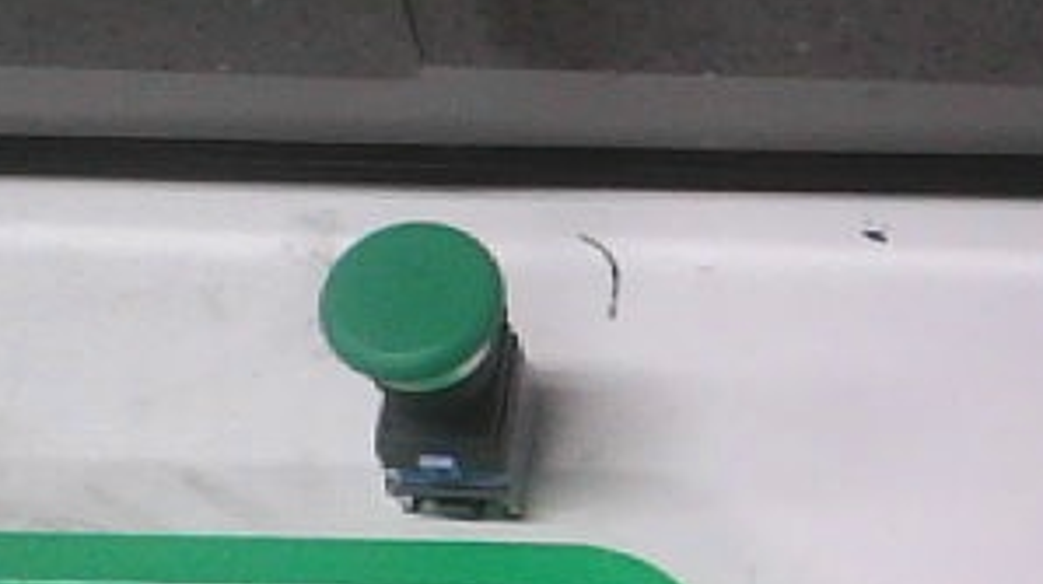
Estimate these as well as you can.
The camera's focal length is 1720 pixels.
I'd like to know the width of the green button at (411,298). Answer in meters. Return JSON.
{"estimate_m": 0.036}
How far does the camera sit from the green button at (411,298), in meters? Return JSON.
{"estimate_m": 0.352}
